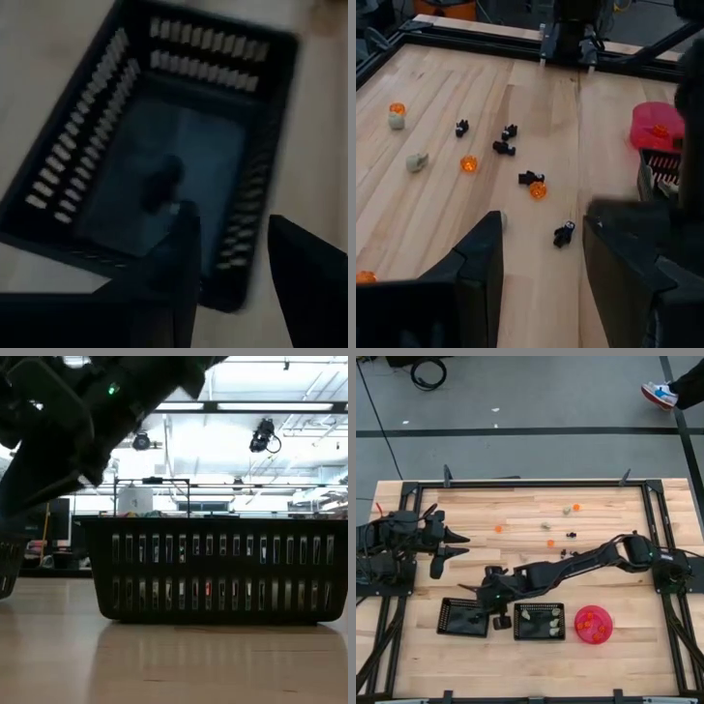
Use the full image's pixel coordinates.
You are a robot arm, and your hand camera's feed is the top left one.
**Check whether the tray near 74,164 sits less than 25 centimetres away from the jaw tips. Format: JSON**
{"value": true}

